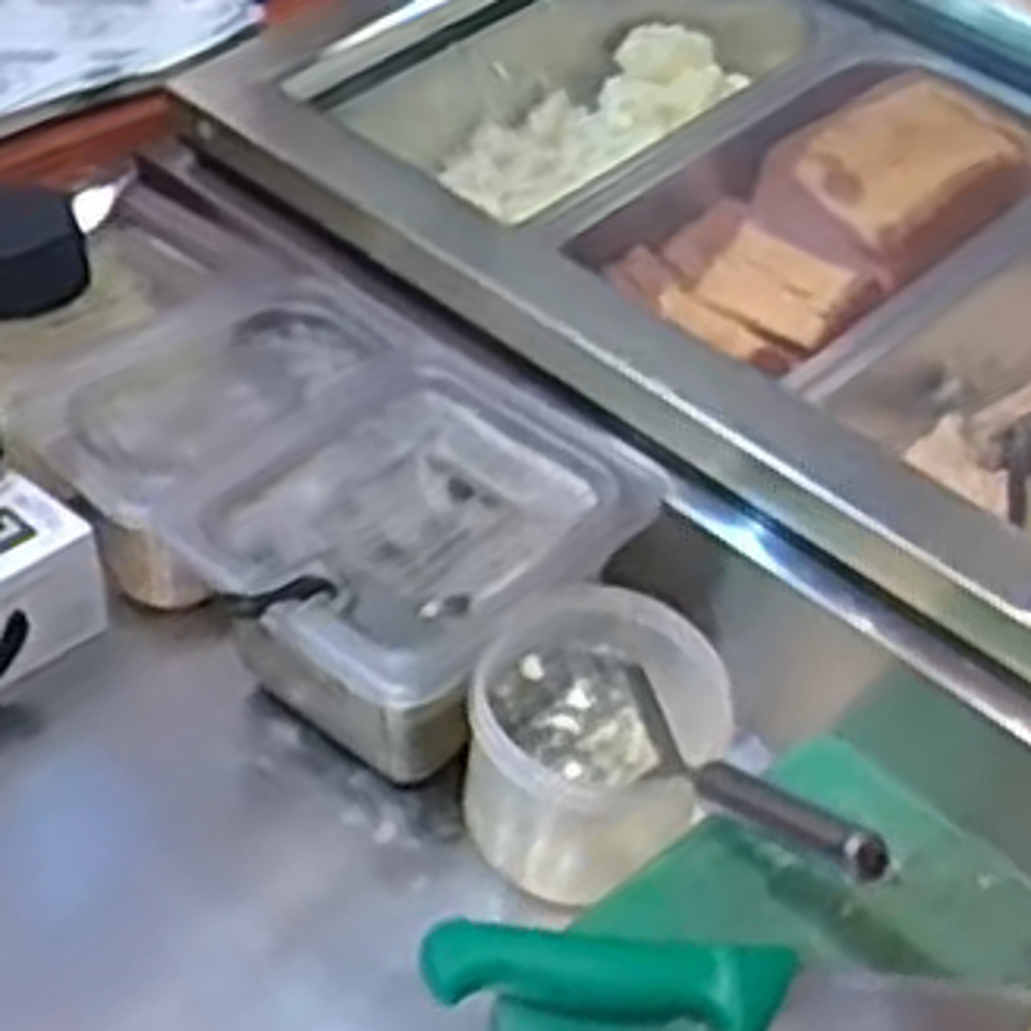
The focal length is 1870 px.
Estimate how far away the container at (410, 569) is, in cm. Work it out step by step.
Edge pixels: (516, 389), (263, 689)
Physical span ≈ 17.3 cm
Span in pixels = √((516 − 263)² + (689 − 389)²) = 392 px
Distance = focal length × physical span / span in pixels = 1870 × 17.3 / 392 = 82.5 cm
